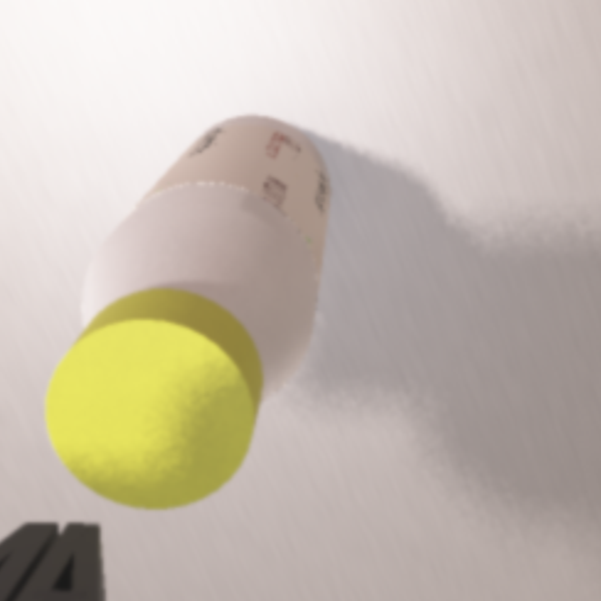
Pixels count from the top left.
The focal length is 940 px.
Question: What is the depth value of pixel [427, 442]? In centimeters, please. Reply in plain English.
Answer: The camera is separated from pixel [427, 442] by 28.9 centimetres.

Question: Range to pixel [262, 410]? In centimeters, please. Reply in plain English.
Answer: From the viewpoint of this photo, pixel [262, 410] is 28.8 centimetres away.

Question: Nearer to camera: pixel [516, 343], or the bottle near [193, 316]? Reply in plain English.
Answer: For pixel [516, 343] versus the bottle near [193, 316], closer to the camera is the bottle near [193, 316].

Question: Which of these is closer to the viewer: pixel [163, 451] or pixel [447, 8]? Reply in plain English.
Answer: Of pixel [163, 451] and pixel [447, 8], the lower depth value goes to pixel [163, 451].

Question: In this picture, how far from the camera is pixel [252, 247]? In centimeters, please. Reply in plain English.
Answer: Measured from the camera, pixel [252, 247] is 16.4 centimetres away.

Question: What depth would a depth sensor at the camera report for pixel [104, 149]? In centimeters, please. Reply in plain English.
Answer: The estimated depth of pixel [104, 149] from the camera is 26.3 centimetres.

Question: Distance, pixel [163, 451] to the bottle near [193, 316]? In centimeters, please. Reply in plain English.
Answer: A string stretched from pixel [163, 451] to the bottle near [193, 316] would measure 2.0 centimetres.

